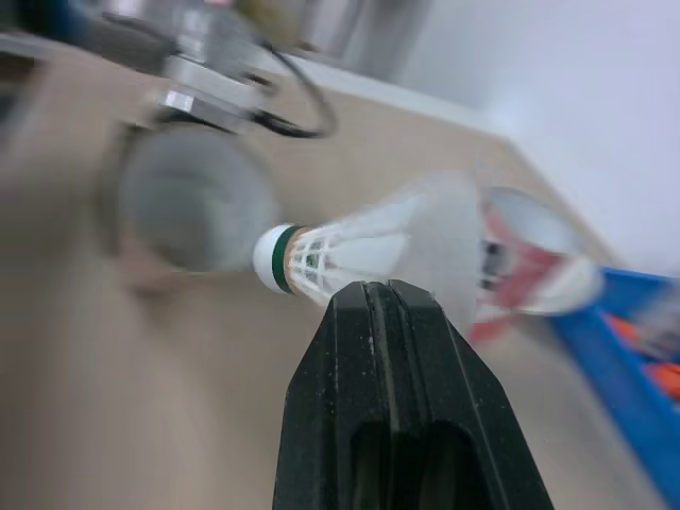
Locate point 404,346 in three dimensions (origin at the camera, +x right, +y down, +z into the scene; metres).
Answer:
(0.010, 0.014, 0.066)

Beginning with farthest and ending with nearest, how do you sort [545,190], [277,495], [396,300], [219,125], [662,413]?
[545,190], [662,413], [219,125], [396,300], [277,495]

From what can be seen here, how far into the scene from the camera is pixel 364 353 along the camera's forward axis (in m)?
0.064

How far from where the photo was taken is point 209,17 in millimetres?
261

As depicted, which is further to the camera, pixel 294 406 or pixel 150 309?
pixel 150 309

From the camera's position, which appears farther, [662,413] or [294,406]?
[662,413]

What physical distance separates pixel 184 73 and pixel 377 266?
0.644 feet

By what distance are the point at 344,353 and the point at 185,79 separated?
0.782 ft

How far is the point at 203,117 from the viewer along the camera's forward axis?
250 millimetres

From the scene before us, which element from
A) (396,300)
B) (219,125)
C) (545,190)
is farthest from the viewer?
(545,190)

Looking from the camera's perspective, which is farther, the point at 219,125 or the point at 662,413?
the point at 662,413

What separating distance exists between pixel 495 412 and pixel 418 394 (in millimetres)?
11

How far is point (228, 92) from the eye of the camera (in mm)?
254

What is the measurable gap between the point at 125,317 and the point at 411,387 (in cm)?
25.8

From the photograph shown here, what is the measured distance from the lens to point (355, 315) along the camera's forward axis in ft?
0.238

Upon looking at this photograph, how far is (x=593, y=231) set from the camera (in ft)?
2.116

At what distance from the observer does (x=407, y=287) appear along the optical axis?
8.2cm

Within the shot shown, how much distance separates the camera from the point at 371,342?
6.6 cm

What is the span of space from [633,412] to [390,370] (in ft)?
1.315

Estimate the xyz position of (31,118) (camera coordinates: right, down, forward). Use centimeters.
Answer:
(-27.7, -12.3, 37.2)

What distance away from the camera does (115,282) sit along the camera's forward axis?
28.3 cm

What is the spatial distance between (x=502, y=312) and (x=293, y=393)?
0.807 ft

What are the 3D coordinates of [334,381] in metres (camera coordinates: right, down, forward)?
(-0.001, 0.018, 0.060)
